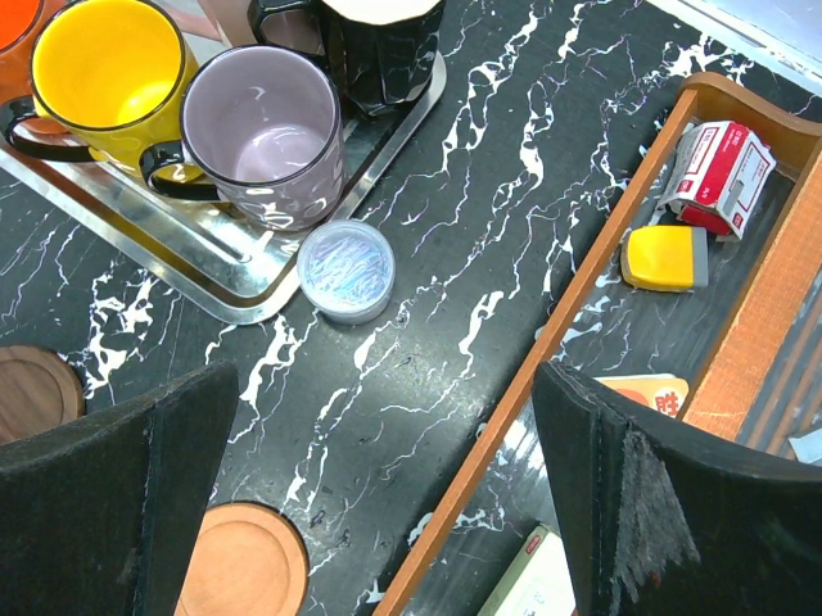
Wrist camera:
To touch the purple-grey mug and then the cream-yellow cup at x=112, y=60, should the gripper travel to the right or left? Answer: left
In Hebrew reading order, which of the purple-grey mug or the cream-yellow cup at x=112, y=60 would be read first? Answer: the purple-grey mug
